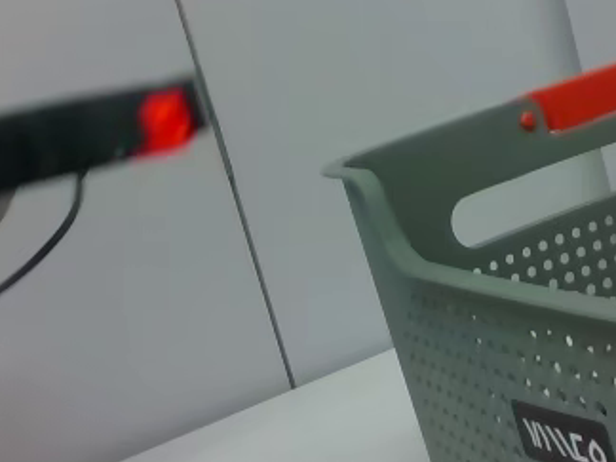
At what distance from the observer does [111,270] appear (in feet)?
2.773

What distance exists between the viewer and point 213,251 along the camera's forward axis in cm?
86.4

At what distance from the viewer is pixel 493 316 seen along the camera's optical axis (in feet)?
1.318

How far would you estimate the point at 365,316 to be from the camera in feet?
2.968

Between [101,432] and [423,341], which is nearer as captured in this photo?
[423,341]

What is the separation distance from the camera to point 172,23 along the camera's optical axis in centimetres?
83.2

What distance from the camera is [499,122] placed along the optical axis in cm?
56.5

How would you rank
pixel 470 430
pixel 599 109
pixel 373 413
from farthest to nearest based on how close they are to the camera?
pixel 373 413, pixel 599 109, pixel 470 430

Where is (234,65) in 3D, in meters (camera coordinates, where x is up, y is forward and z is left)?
(0.122, 0.849, 0.054)

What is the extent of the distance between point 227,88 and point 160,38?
0.060 metres

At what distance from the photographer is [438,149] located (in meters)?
0.549

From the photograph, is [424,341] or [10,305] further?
[10,305]

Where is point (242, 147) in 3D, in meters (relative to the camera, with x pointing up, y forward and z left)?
(0.063, 0.859, 0.049)

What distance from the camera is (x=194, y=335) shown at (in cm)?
86.9

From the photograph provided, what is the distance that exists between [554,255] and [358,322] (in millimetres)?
340

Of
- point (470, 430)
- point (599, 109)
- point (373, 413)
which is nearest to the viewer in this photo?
point (470, 430)

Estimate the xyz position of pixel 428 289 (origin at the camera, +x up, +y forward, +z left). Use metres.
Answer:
(-0.023, 0.445, -0.047)

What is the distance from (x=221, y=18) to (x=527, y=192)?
290 millimetres

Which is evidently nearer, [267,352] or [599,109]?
[599,109]

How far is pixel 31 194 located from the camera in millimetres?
822

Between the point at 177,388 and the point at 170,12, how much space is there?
27.8 centimetres

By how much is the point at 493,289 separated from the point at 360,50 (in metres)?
0.513

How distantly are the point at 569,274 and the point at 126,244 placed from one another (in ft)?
1.224
